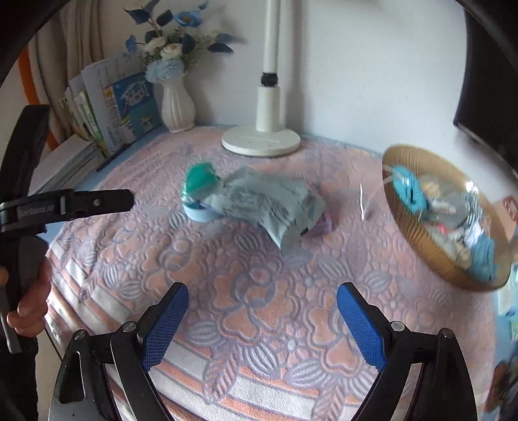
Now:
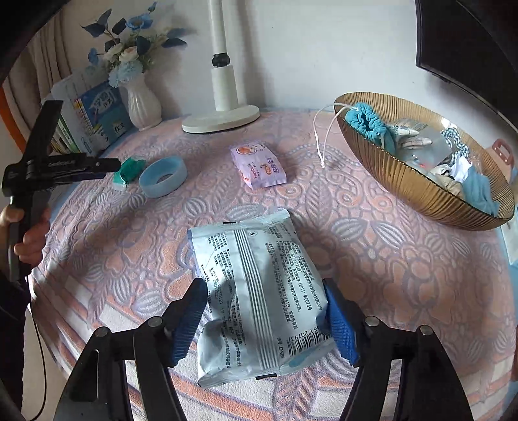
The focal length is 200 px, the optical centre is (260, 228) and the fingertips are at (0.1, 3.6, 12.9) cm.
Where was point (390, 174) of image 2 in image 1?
[417, 238]
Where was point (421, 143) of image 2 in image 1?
[447, 212]
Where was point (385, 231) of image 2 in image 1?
[405, 284]
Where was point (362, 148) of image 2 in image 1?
[401, 212]
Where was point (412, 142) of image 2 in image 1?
[441, 210]
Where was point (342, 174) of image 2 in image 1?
[376, 226]
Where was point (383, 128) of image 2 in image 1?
[423, 203]
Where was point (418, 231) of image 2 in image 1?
[429, 287]
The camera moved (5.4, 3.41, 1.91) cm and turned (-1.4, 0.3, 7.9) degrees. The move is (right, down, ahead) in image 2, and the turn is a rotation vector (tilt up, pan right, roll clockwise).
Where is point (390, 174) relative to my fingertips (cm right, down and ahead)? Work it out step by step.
Same point in image 1: (417, 238)
Lens distortion: too large to triangulate
Depth: about 12.8 cm
Right of the camera: about 10.2 cm
Down from the camera: about -4.3 cm
From the fingertips = (right, down, depth) - fingertips = (10.2, -4.3, 12.8) - (0.1, 3.6, 12.9) = (10.1, -7.9, -0.1) cm
Is that point where the fingertips would close? no
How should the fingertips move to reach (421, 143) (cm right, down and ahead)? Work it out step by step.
Same point in image 1: (447, 212)
Lens distortion: too large to triangulate
Depth: about 16.2 cm
Right of the camera: about 18.9 cm
Down from the camera: about -10.1 cm
From the fingertips = (right, down, depth) - fingertips = (18.9, -10.1, 16.2) - (0.1, 3.6, 12.9) = (18.8, -13.7, 3.3) cm
Is that point where the fingertips would close? no
